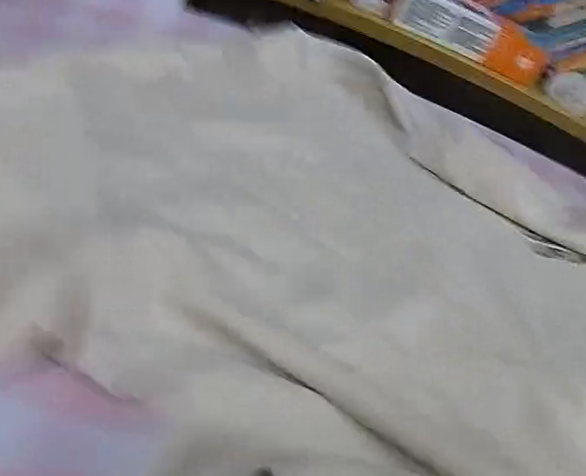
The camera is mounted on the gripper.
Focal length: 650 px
> The surface at column 385, row 101 from the surface at column 62, row 113, distance?
9.4in.
> What's the z-distance of the surface at column 237, row 192 from the camera?
13.0in.
> So how far away from us is the surface at column 62, row 113 in this picture?
13.1in.
> Which is farther out, the surface at column 385, row 101 or the surface at column 545, row 260?
The surface at column 385, row 101.
> Estimate the camera's range to the surface at column 144, row 150.
13.0in.
> Given the surface at column 581, row 237 and the surface at column 547, row 371, return the one farther from the camera.
The surface at column 581, row 237.
